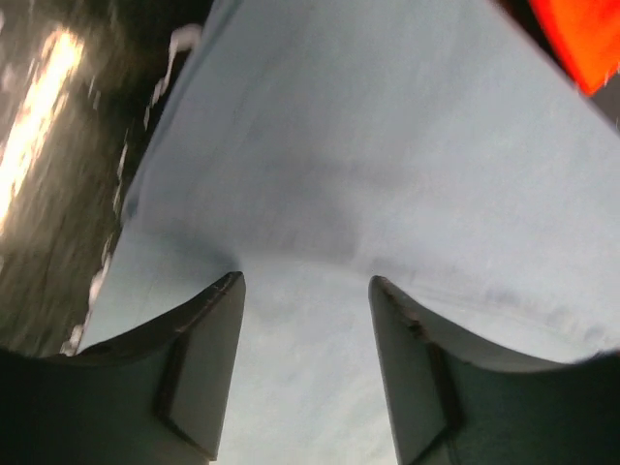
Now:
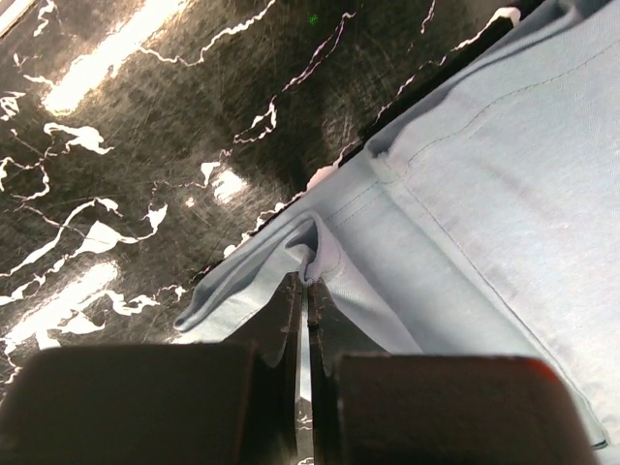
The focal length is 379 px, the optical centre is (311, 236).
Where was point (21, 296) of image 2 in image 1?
out of view
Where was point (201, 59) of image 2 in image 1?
out of view
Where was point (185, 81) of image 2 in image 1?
out of view
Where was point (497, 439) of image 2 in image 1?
on the gripper
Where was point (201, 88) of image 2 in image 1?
out of view
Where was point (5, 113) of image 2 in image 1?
out of view
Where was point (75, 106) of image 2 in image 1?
out of view
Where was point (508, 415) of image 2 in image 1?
on the gripper
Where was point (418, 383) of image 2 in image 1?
on the gripper
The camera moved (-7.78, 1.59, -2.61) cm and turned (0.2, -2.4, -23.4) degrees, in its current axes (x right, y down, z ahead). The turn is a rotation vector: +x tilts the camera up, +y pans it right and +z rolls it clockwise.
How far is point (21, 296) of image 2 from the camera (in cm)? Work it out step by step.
In image 1: out of view, so can't triangulate
Depth ≈ 18.7 cm
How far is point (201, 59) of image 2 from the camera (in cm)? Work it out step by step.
In image 1: out of view, so can't triangulate
Depth ≈ 13.4 cm
